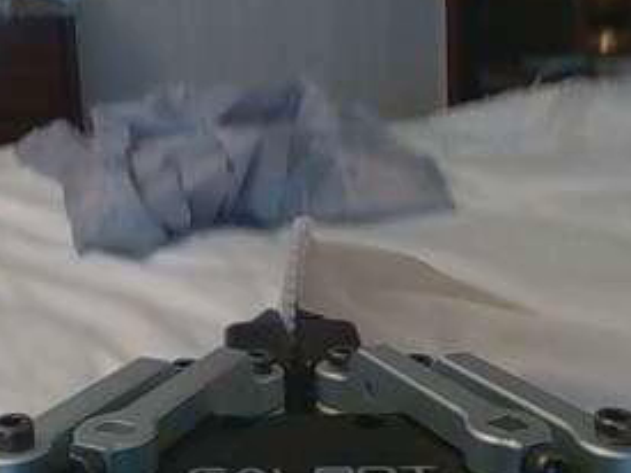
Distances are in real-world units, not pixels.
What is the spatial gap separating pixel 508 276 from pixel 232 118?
43.7cm

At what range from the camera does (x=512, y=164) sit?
1.161m

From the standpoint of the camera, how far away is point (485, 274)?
699mm

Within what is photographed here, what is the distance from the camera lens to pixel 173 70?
3.357 m

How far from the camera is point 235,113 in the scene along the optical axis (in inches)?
40.15

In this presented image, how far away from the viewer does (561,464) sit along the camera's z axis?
0.456 feet

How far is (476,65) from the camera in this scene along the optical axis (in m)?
3.643

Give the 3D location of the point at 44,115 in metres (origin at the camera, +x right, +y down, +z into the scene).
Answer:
(-0.843, -0.373, 2.737)

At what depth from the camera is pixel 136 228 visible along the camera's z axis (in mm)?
791

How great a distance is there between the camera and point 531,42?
353.6 cm

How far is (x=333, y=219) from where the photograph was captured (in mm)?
900

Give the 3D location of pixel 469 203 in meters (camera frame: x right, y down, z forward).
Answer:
(0.163, -0.038, 0.992)

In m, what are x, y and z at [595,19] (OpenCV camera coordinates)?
(0.754, -0.589, 2.462)
